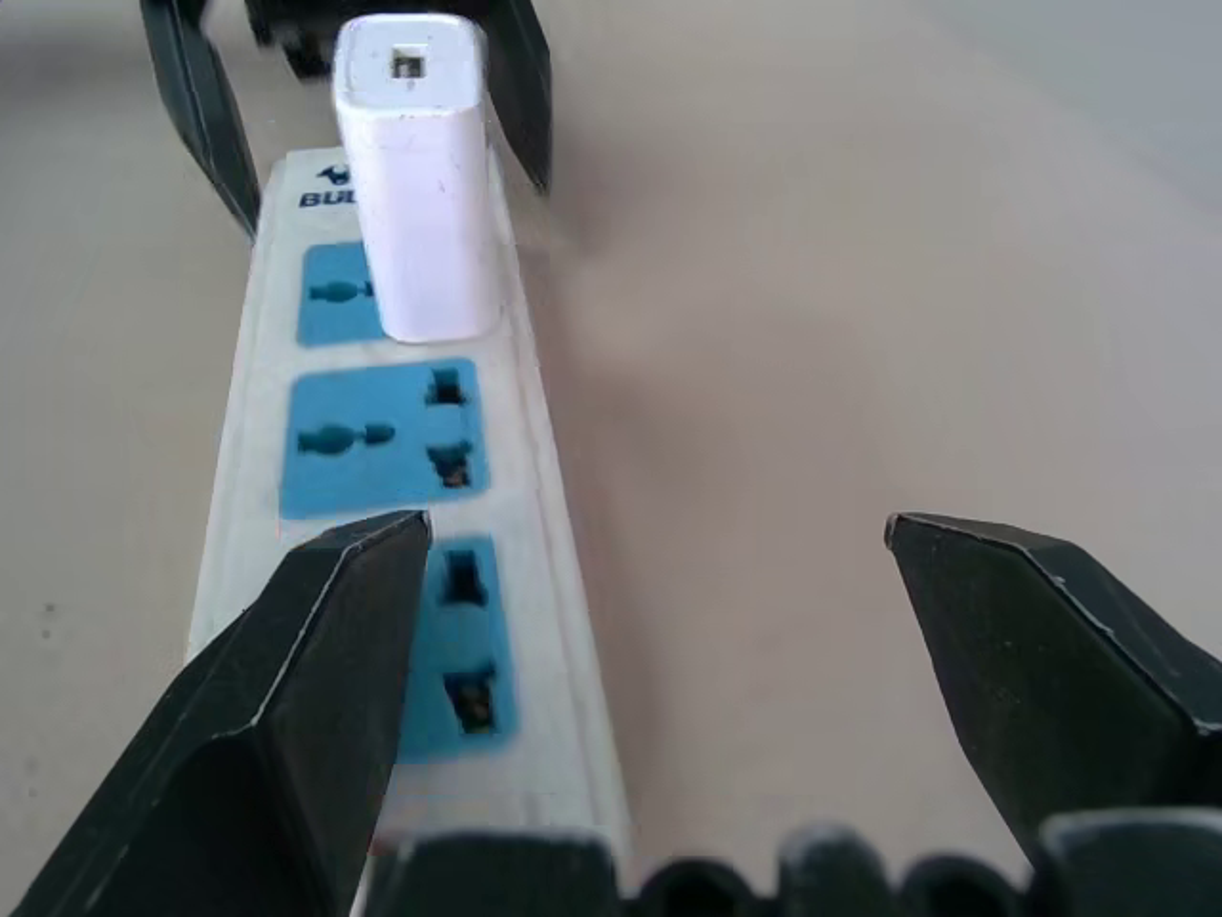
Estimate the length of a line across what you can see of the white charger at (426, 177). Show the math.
Real size ≈ 2.2 cm
Endpoints: (351, 181), (487, 174)
Apparent size = sqrt((487 - 351)^2 + (181 - 174)^2) = 136 px
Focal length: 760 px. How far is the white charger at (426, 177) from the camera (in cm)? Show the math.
Distance from the camera = focal length * real size / apparent size = 760 * 2.2 / 136 = 12.3 cm
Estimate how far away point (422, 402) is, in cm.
13.7
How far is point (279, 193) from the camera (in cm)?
17.3
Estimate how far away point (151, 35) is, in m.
0.17
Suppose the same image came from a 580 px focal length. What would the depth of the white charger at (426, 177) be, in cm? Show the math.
Distance from the camera = focal length * real size / apparent size = 580 * 2.2 / 136 = 9.4 cm
